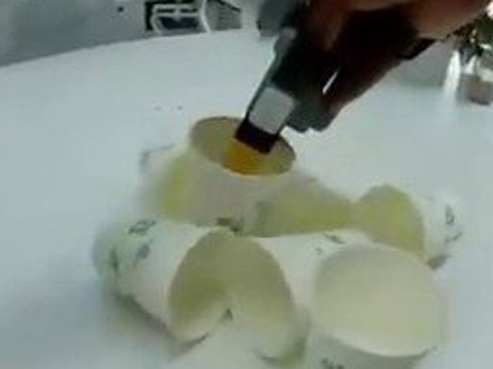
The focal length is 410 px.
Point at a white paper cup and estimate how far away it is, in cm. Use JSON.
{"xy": [223, 198], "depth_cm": 25.9}
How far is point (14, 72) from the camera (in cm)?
84.4
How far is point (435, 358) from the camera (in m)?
0.246
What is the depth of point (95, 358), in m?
0.243
